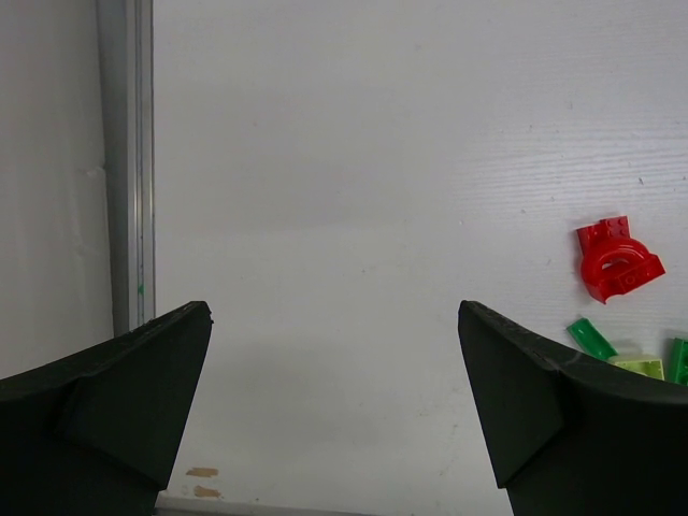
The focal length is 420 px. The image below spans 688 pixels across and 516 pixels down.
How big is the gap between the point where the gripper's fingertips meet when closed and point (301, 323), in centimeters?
22.4

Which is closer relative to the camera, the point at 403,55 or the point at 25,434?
the point at 25,434

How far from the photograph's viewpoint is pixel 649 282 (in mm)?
322

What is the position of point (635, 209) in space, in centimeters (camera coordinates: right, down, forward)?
(22.4, -4.3, 32.4)

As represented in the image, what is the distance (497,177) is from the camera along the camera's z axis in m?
0.341

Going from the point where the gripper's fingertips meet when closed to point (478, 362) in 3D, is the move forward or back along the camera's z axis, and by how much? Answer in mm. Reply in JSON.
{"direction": "back", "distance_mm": 21}

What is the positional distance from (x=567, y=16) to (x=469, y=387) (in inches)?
12.16

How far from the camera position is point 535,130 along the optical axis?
1.103 ft

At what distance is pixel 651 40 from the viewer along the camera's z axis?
322 mm

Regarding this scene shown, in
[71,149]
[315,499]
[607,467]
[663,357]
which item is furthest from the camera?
[71,149]

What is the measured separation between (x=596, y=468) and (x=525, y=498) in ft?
0.115

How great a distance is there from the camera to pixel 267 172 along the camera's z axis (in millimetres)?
374

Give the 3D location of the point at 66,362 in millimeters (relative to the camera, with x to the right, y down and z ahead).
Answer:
(-62, 22, 92)

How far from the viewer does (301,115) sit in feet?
1.211

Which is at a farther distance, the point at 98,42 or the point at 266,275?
the point at 98,42

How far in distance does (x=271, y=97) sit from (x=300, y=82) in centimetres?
2.9

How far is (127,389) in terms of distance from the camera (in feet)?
0.317

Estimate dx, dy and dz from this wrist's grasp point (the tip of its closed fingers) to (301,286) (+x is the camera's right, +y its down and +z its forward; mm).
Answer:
(-34, 3, 219)

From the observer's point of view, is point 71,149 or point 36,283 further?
point 71,149

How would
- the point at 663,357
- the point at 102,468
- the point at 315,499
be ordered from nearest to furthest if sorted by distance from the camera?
the point at 102,468
the point at 663,357
the point at 315,499

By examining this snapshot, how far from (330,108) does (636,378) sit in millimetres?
334

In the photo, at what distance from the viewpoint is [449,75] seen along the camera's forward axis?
1.141 ft

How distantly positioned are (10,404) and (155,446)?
53 mm

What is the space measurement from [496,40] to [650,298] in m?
0.239

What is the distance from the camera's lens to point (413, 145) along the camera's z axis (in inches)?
13.89

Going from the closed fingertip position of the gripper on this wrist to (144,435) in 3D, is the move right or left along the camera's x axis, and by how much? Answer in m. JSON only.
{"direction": "left", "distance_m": 0.045}

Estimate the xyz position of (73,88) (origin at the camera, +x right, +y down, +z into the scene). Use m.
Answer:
(-0.281, -0.180, 0.427)
